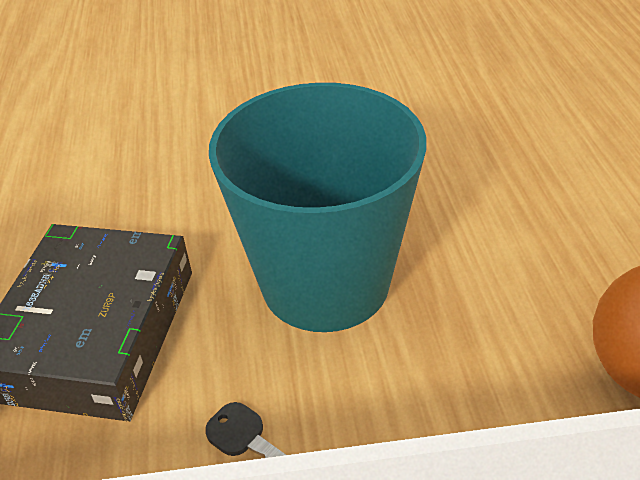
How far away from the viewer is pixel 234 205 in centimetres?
28.3

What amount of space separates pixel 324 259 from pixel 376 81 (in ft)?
0.750

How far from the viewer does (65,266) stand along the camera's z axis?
0.331m

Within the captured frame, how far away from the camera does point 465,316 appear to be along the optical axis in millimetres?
334

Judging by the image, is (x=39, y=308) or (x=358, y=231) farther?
(x=39, y=308)

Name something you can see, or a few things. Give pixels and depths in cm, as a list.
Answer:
- cup (314, 169): 34.9 cm
- box (89, 319): 30.8 cm

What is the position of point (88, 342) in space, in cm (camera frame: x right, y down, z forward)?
(-9.5, 4.2, 29.9)

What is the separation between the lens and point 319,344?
1.071ft

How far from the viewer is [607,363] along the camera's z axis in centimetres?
28.4

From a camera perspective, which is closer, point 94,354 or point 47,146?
point 94,354

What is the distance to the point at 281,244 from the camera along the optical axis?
0.929ft

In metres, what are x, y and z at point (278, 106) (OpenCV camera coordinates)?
(-0.019, -0.060, 0.326)

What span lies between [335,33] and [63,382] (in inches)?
13.34

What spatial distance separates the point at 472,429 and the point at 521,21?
1.139 ft

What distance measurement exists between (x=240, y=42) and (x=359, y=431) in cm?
33.0

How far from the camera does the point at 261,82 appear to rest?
0.488m

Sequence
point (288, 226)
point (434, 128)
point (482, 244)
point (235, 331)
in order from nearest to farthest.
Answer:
point (288, 226), point (235, 331), point (482, 244), point (434, 128)

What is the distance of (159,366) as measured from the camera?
32.2cm
